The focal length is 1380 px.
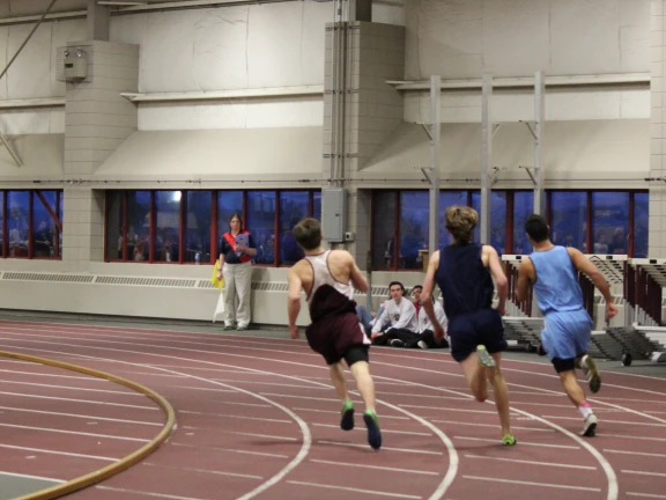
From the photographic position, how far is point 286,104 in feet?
84.7

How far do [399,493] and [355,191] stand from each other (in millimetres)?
15444

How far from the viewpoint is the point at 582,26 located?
2264 centimetres

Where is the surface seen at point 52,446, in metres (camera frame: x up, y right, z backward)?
(-1.51, -2.15, -10.56)

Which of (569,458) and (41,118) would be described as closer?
(569,458)

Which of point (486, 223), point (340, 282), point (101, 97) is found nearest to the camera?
point (340, 282)

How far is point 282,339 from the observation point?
74.0 feet

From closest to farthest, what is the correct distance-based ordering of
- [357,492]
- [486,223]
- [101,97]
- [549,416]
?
[357,492] < [549,416] < [486,223] < [101,97]

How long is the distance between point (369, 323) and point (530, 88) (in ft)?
16.3

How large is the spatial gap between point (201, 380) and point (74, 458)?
6053 millimetres

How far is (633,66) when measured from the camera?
2222 centimetres

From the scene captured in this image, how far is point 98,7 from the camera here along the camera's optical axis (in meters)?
27.7

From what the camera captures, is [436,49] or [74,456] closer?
[74,456]

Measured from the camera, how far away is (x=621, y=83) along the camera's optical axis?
22273 millimetres

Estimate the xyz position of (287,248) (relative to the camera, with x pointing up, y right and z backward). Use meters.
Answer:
(0.03, -0.85, -25.55)

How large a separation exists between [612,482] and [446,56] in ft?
50.5

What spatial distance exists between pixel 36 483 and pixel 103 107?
62.8ft

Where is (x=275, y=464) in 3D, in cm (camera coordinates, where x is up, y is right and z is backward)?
(-154, -41, -993)

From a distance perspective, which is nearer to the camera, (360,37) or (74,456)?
(74,456)

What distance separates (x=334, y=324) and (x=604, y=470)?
90.0 inches

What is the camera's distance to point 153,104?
27.7 meters

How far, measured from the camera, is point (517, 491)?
899 cm

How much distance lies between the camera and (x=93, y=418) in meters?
12.3
